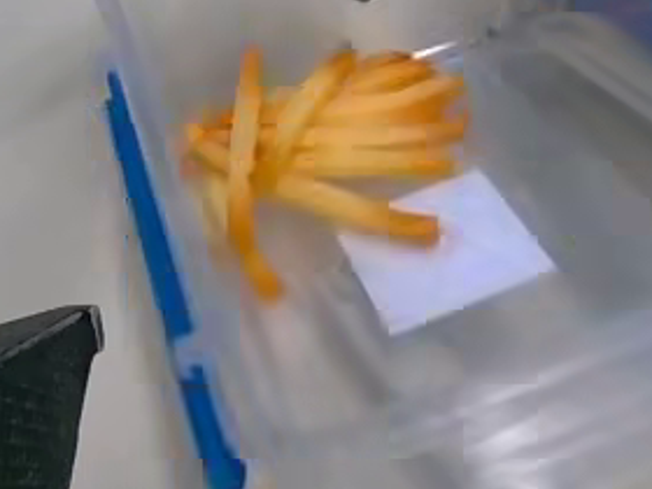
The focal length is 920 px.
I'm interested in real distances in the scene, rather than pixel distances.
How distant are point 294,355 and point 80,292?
8.5 cm

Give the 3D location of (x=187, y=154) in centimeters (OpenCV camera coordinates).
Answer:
(-4.7, -3.1, 32.1)

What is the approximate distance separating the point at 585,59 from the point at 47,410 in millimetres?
268

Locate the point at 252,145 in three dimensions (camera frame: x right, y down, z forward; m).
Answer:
(-0.024, -0.032, 0.302)

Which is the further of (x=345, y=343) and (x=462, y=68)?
(x=462, y=68)

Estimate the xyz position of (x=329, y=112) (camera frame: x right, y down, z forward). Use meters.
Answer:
(0.001, -0.044, 0.311)

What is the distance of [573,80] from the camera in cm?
34.0

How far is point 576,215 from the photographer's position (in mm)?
290

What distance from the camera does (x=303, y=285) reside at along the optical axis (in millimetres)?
291

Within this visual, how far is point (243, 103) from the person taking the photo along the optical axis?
308 millimetres

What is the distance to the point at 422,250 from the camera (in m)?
0.29

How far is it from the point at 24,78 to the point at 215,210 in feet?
0.54

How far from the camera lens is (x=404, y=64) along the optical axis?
12.80 inches

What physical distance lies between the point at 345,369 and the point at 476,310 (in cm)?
4.2

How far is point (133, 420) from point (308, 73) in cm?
14.5

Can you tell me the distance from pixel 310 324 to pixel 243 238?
0.04 m

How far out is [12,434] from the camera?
0.08 m

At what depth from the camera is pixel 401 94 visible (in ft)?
1.03

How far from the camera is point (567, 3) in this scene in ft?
1.04

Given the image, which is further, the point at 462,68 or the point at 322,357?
the point at 462,68
